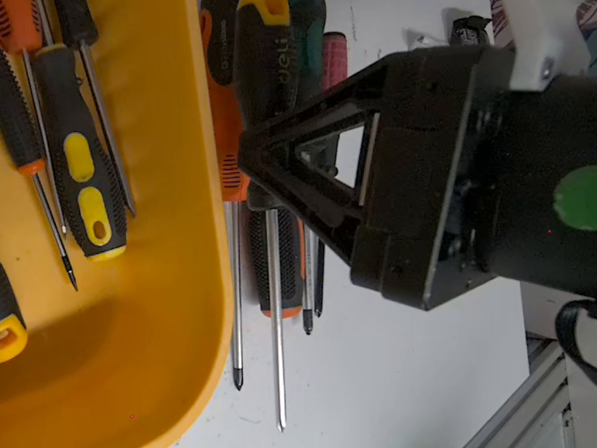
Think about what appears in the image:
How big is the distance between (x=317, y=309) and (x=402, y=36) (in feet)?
0.697

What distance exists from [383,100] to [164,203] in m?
0.089

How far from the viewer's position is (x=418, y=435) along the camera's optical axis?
442 mm

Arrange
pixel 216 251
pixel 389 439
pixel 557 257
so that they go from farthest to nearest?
pixel 389 439 > pixel 216 251 > pixel 557 257

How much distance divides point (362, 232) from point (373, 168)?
17mm

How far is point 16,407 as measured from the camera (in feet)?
0.594

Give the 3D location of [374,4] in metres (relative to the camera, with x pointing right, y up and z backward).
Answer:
(0.045, 0.140, -0.417)

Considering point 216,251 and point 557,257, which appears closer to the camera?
point 557,257

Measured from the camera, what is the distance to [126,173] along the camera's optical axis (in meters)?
0.217

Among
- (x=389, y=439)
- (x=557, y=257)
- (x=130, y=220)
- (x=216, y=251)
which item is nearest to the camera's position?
(x=557, y=257)

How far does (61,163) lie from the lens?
0.199 meters

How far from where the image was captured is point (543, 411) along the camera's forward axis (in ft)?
2.080

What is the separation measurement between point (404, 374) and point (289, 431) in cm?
13.4

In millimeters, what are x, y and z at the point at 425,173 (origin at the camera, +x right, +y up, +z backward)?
(30, 11, -153)

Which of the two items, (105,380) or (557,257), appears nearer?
(557,257)

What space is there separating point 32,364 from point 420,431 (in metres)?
0.337

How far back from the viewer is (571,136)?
0.511ft

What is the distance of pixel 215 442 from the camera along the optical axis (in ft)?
0.907

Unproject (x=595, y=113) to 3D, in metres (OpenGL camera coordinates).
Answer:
(0.067, 0.023, -0.156)

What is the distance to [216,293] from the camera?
0.197 metres

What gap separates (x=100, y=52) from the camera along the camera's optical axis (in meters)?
0.215

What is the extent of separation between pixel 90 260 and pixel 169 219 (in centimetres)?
4.5

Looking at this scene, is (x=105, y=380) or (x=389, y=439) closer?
(x=105, y=380)
